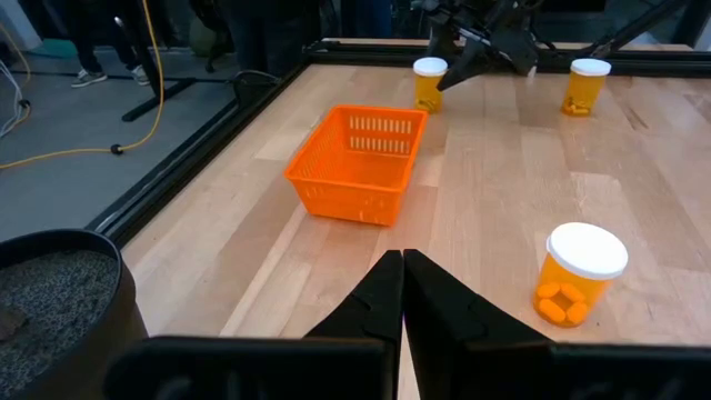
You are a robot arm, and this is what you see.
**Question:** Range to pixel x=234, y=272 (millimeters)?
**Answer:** roughly 314 mm

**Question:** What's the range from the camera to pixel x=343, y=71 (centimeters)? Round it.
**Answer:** roughly 68 cm

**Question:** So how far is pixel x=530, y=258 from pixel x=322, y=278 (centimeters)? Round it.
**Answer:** roughly 18 cm

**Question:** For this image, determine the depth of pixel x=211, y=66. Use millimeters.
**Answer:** roughly 3121 mm

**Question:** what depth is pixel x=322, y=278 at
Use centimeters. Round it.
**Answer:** roughly 30 cm

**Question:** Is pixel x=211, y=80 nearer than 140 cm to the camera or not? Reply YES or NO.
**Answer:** NO

